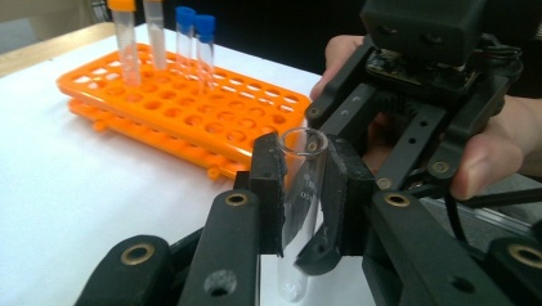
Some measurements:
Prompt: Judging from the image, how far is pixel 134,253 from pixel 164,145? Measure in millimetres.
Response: I'd say 225 millimetres.

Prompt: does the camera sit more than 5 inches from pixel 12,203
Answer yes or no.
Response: yes

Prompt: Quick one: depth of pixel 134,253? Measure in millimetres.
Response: Looks like 60 millimetres.

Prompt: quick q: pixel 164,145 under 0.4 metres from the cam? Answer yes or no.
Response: yes

